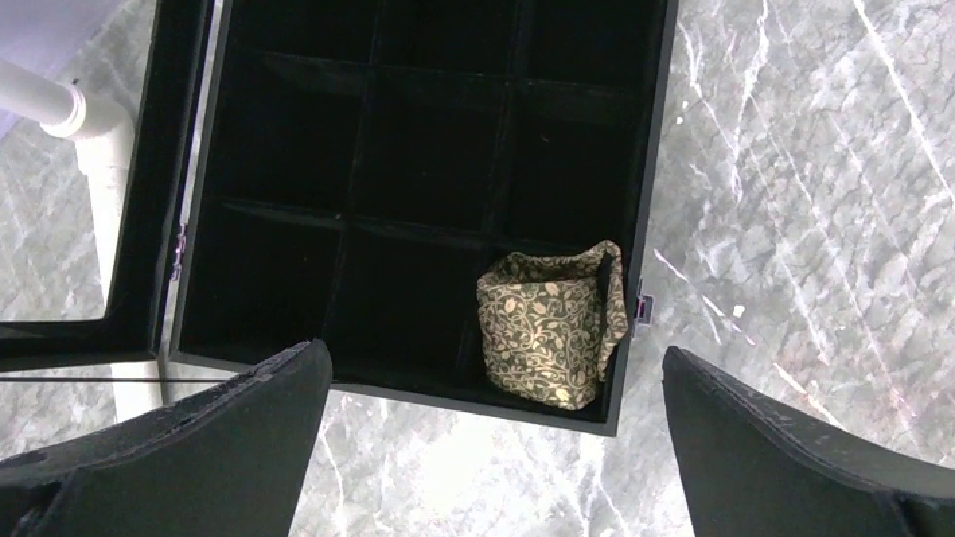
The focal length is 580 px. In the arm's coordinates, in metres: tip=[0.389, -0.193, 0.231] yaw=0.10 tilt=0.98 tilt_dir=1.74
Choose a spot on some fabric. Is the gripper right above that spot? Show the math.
Fabric: at (553, 300)
Spot straight below the gripper: (537, 350)
Error right in the picture ≈ 0.008 m
Error up in the picture ≈ 0.024 m
Picture right, in the arm's axes = (cos(yaw), sin(yaw)) = (cos(0.10), sin(0.10)) = (0.995, 0.100)
Picture up, in the arm's axes = (-sin(yaw), cos(yaw)) = (-0.100, 0.995)
Move = error right × picture right + error up × picture up = 0.008 × (0.995, 0.100) + 0.024 × (-0.100, 0.995) = (0.006, 0.025) m
Goal = tip + move = (0.389, -0.193) + (0.006, 0.025) = (0.395, -0.168) m
Distance to move = √(0.006² + 0.025²) = 0.026 m
Lined up (within 0.02 m)? 0.026 ≥ 0.02, so no
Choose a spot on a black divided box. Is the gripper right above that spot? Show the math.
Black divided box: at (437, 92)
Spot straight below the gripper: (537, 350)
Error right in the picture ≈ -0.057 m
Error up in the picture ≈ 0.141 m
Picture right, in the arm's axes = (cos(yaw), sin(yaw)) = (cos(0.10), sin(0.10)) = (0.995, 0.100)
Picture up, in the arm's axes = (-sin(yaw), cos(yaw)) = (-0.100, 0.995)
Move = error right × picture right + error up × picture up = -0.057 × (0.995, 0.100) + 0.141 × (-0.100, 0.995) = (-0.071, 0.135) m
Goal = tip + move = (0.389, -0.193) + (-0.071, 0.135) = (0.318, -0.058) m
Distance to move = √((-0.071)² + 0.135²) = 0.153 m
Lined up (within 0.02 m)? 0.153 ≥ 0.02, so no
